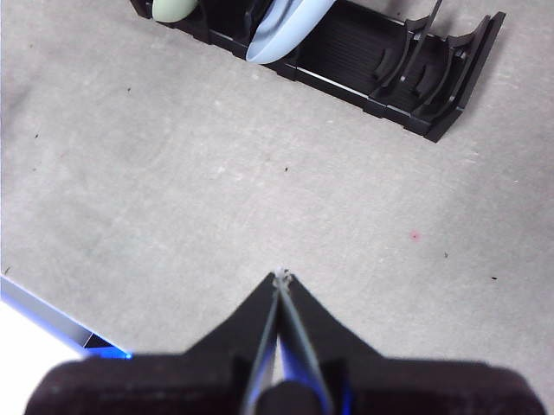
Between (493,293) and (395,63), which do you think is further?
(395,63)

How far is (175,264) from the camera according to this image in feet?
1.407

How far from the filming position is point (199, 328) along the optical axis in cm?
41.4

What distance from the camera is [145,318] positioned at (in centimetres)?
41.8

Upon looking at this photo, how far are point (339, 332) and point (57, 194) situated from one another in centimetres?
45.2

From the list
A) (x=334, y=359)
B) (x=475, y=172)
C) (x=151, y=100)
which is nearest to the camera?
(x=334, y=359)

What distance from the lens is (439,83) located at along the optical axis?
42.9 centimetres

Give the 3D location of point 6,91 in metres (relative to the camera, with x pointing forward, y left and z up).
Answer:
(0.479, 0.340, 0.142)

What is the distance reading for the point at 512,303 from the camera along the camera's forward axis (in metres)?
0.408

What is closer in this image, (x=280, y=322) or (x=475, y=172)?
(x=280, y=322)

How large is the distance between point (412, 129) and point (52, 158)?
1.374 feet

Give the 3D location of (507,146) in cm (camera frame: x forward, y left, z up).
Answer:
(44.3, -25.3, 6.8)

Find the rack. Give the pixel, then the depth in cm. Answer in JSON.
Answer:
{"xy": [407, 68], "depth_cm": 38.3}

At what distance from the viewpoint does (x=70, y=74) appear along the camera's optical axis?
1.576 ft

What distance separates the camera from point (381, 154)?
1.468 feet

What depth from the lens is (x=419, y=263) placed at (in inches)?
16.54

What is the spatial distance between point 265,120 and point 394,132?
0.151m

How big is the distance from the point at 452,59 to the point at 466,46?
18 millimetres
